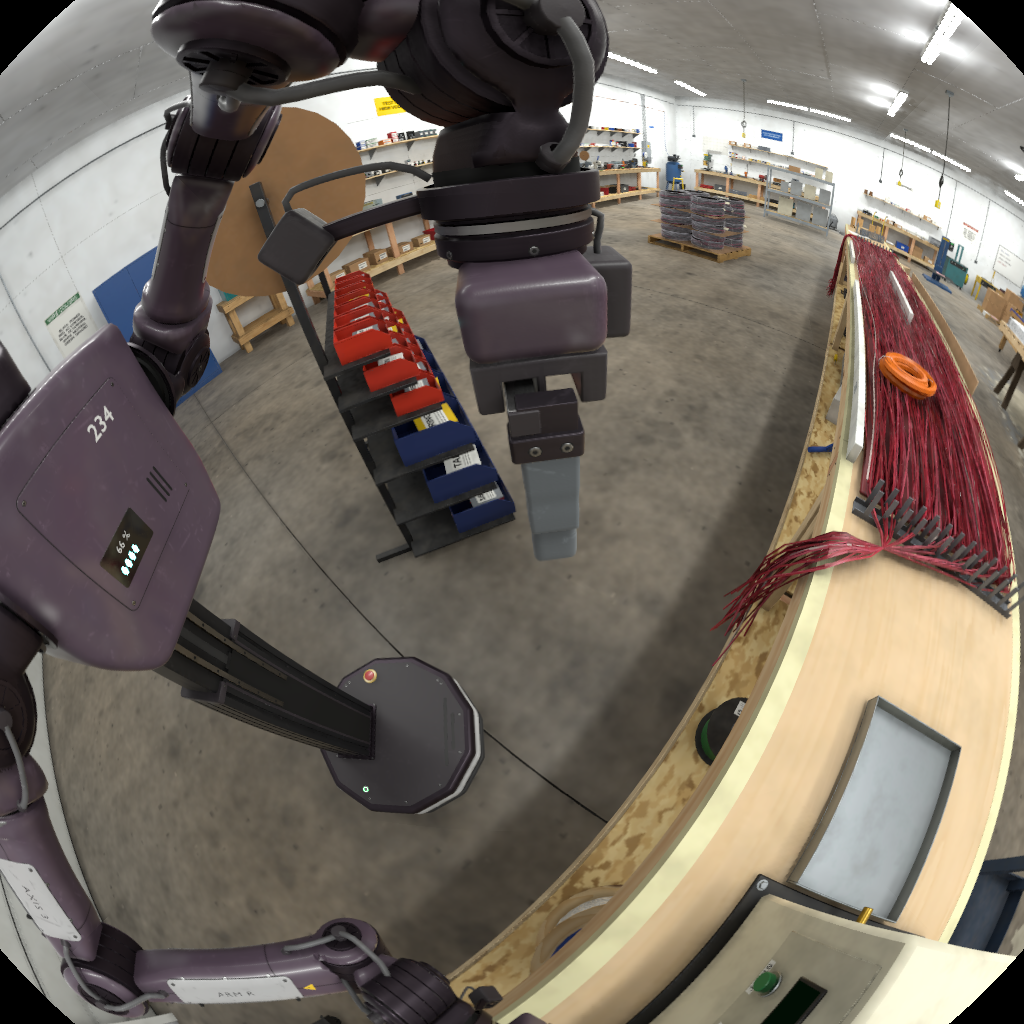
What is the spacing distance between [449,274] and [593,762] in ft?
16.821

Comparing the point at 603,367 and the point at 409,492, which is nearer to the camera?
the point at 603,367

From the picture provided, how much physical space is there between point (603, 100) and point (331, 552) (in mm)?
11365

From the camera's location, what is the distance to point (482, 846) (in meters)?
1.010

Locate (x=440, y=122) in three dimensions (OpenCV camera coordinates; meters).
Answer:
(-0.028, -0.151, 0.104)

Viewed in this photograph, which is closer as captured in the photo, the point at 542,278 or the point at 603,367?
the point at 542,278

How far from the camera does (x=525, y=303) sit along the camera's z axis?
4.32 inches

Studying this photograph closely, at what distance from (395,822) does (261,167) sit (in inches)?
79.61

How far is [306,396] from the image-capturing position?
9.565 feet

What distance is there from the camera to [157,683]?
4.715ft

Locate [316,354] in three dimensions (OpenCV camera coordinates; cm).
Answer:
(-57.4, -46.2, 103.5)

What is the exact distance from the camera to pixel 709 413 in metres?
2.185

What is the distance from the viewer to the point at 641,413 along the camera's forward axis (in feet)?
7.349

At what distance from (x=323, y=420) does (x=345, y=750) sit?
2.331m

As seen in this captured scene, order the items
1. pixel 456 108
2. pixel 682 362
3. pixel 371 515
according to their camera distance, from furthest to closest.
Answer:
pixel 682 362 > pixel 371 515 > pixel 456 108

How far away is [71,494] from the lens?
0.189 m

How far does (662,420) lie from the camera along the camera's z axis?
85.93 inches

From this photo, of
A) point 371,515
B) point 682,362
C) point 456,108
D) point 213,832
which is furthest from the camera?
point 682,362

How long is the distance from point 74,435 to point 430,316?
384.7 cm

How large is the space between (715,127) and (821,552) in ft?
50.718

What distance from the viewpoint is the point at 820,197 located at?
5.847 metres

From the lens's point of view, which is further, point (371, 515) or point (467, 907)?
point (371, 515)

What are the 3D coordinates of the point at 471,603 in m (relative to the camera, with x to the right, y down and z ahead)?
(-0.164, 0.371, 1.611)
